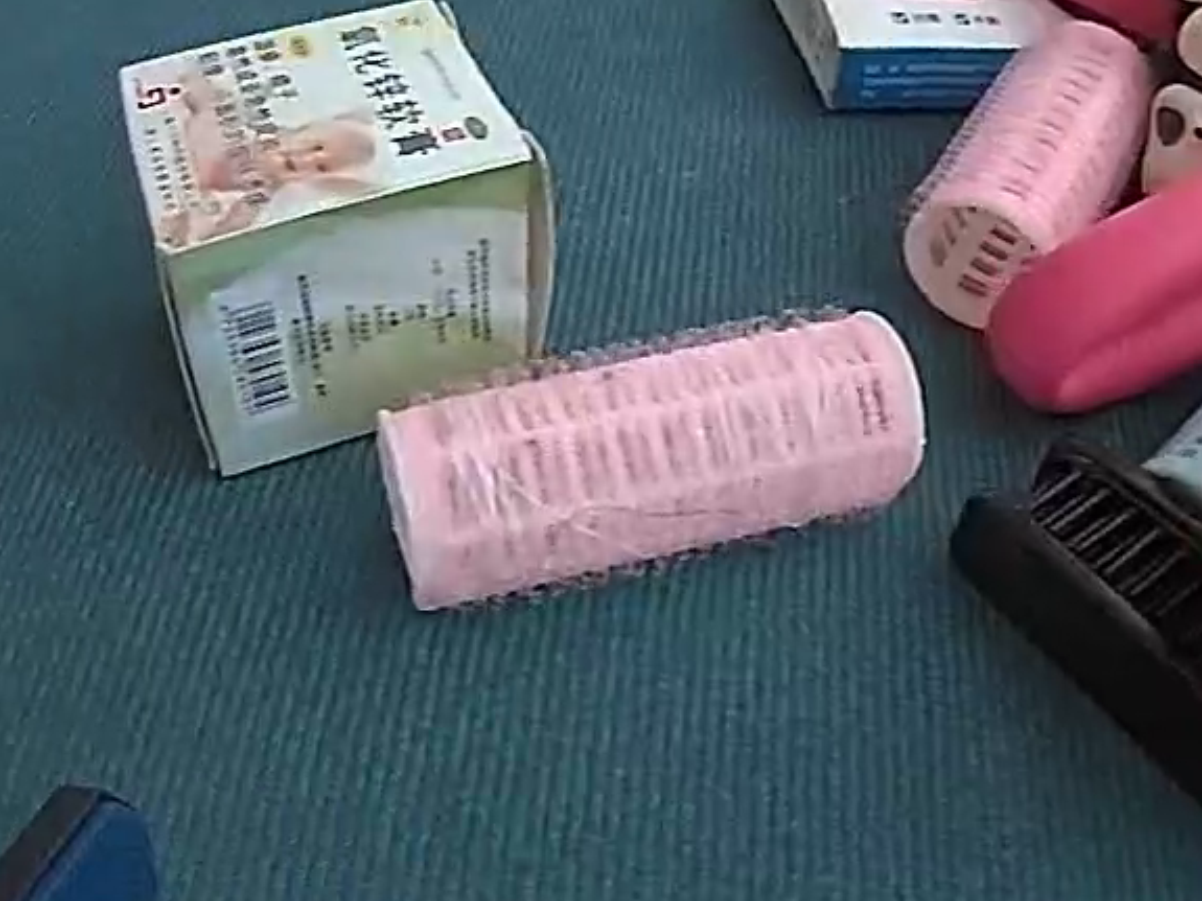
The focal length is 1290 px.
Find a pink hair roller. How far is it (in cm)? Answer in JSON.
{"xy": [655, 452], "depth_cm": 16.1}
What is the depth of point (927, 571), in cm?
17.9
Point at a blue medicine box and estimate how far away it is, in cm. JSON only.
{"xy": [881, 11], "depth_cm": 24.6}
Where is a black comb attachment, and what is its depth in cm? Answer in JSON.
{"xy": [1119, 584], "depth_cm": 16.8}
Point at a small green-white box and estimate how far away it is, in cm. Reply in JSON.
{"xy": [331, 220], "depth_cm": 15.6}
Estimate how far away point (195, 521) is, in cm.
17.4
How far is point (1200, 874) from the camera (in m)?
0.149
